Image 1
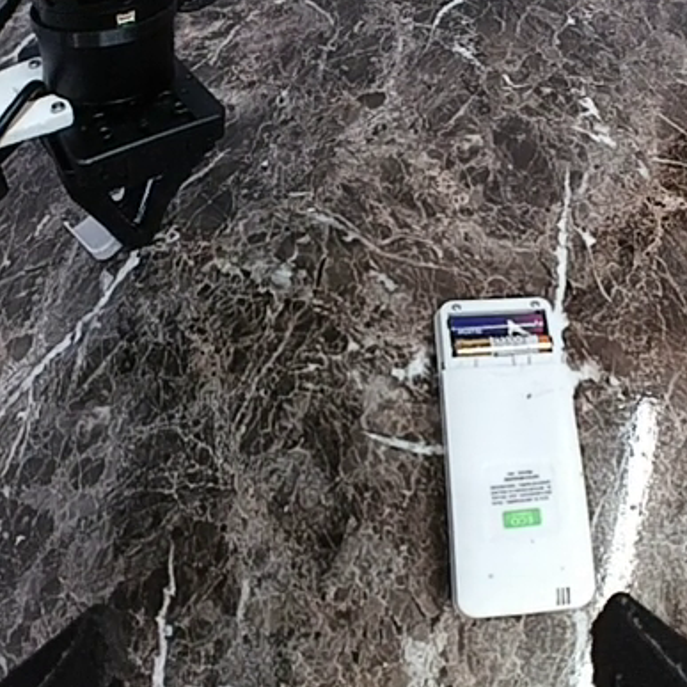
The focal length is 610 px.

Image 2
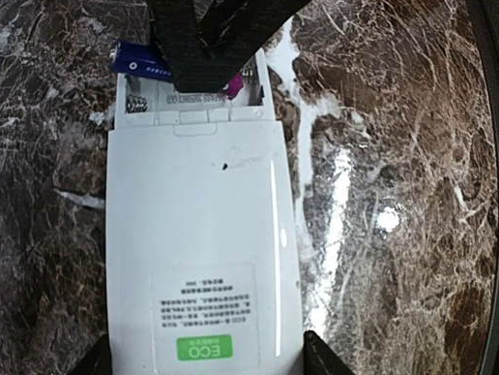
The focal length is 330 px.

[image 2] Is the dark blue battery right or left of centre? left
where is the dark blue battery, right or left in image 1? right
